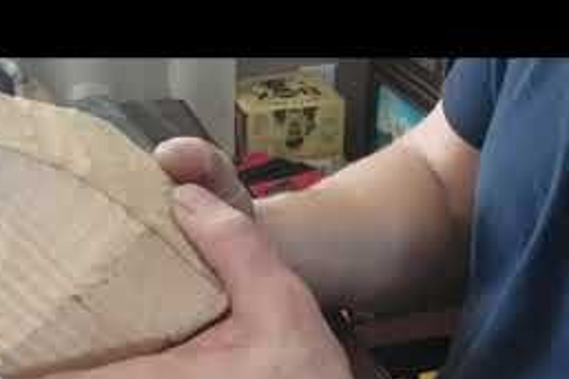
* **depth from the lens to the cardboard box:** 127.3 cm
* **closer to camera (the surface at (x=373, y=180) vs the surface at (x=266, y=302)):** the surface at (x=266, y=302)
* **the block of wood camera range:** 57.3 cm
